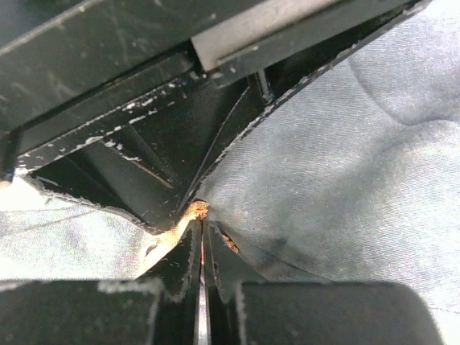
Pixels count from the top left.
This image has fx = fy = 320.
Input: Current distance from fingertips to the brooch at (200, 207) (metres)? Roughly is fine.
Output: 0.01
